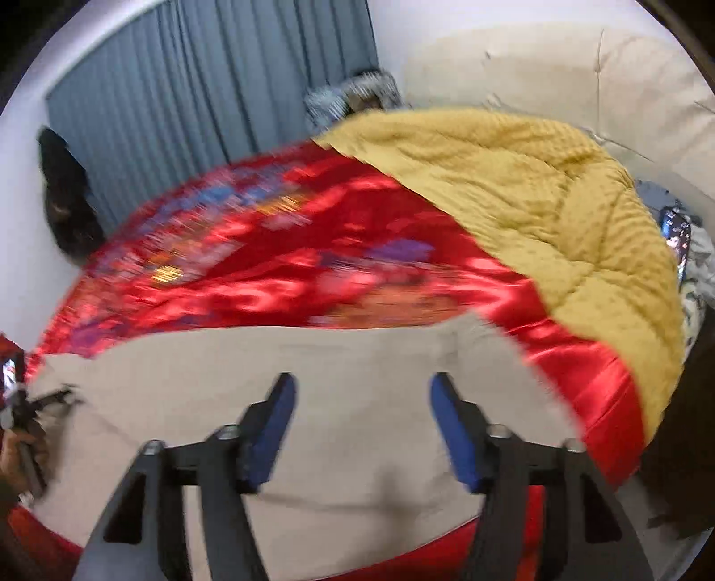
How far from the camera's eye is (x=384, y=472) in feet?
0.503

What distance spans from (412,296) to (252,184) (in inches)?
31.26

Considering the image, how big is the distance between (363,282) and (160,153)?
2548 mm

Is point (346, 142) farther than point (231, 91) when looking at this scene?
No

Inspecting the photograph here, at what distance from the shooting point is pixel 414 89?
3.605 feet

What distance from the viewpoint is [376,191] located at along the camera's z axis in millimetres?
508

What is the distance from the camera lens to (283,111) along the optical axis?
5.665 ft

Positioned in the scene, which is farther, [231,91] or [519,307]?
[231,91]

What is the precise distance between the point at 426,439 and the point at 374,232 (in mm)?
304

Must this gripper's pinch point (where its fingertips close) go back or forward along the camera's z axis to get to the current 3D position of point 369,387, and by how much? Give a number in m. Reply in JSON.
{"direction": "forward", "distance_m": 0.076}

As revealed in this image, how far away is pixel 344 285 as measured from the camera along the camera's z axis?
1.045 feet

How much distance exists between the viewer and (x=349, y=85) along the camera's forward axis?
1665 millimetres

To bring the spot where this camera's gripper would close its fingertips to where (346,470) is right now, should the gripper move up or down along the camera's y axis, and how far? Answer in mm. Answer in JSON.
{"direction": "down", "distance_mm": 71}

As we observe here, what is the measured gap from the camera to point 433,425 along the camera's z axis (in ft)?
0.557

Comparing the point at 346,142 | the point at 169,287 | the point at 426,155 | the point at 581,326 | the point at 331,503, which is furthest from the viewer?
the point at 346,142

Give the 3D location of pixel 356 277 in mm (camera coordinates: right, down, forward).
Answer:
(-4, -35, 324)

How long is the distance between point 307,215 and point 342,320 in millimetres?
305

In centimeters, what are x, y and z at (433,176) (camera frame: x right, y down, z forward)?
(16.0, -28.6, 54.0)

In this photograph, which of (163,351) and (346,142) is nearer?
(163,351)

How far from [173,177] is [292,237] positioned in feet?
7.571

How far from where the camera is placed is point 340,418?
0.189 metres

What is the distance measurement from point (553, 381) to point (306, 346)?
8.28 inches

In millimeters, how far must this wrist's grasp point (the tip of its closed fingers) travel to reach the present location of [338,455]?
77

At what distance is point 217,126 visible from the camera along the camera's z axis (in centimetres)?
169.9

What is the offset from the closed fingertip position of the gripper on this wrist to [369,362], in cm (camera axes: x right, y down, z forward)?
(0.6, 0.8, 9.3)

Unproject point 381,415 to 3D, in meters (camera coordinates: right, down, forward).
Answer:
(0.015, 0.076, 0.185)

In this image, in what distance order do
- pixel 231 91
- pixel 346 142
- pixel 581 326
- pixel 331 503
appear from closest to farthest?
pixel 331 503 < pixel 581 326 < pixel 346 142 < pixel 231 91
